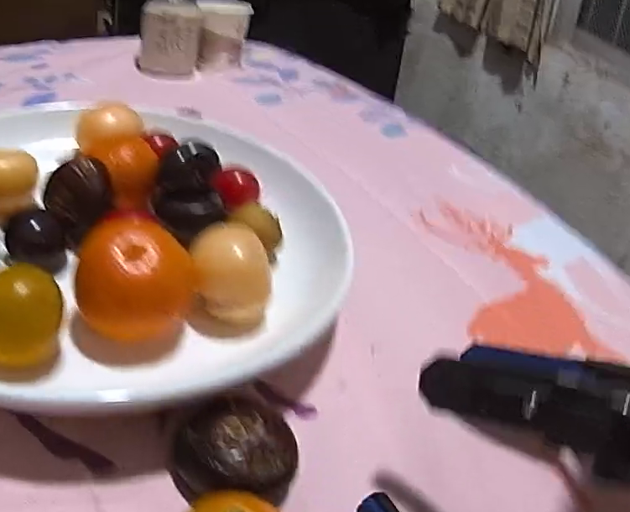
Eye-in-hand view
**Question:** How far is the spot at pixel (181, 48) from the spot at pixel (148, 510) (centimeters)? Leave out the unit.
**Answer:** 50.9

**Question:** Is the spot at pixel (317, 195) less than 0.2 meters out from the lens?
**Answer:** No.

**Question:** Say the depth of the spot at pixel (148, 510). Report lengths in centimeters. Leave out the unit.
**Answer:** 14.6

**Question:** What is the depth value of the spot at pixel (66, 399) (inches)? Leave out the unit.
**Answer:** 5.1

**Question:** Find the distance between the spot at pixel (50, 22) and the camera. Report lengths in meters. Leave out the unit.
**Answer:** 1.139

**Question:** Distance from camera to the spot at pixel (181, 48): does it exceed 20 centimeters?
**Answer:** Yes.

